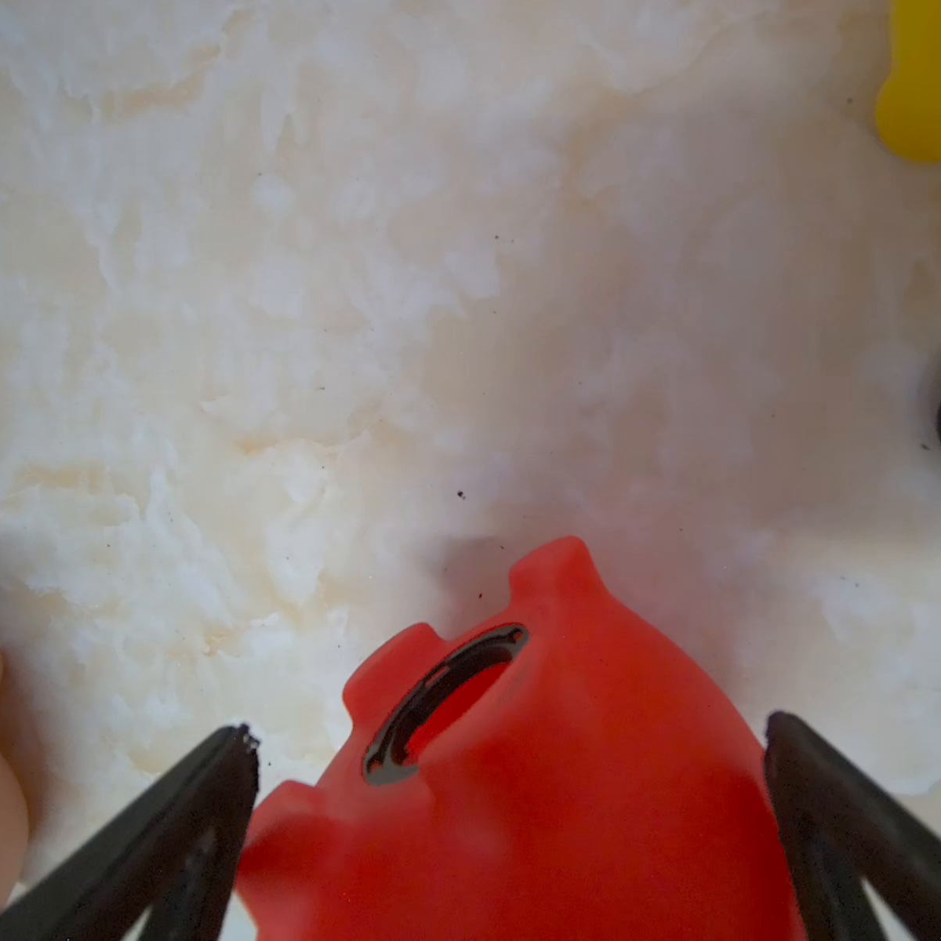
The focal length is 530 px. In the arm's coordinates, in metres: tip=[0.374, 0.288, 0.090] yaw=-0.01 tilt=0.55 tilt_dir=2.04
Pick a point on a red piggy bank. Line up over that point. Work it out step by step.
Red piggy bank: pixel (539, 795)
Where the gripper would land: (574, 628)
Offset right in the image ≈ 0.008 m, after correcting for the viewing angle (in raw pixels, the point is left of the landing spot)
Offset up in the image ≈ 0.001 m
Image right, in the arm's axes = (cos(yaw), sin(yaw)) = (cos(-0.01), sin(-0.01)) = (1.000, -0.010)
Image up, in the arm's axes = (-sin(yaw), cos(yaw)) = (0.010, 1.000)
Move = offset right × image right + offset up × image up = 0.008 × (1.000, -0.010) + 0.001 × (0.010, 1.000) = (0.008, 0.001) m
Target = tip + move = (0.374, 0.288) + (0.008, 0.001) = (0.382, 0.289) m
Length of the move = √(0.008² + 0.001²) = 0.008 m
Lined up before the move (within 0.02 m)? 0.008 < 0.02, so yes
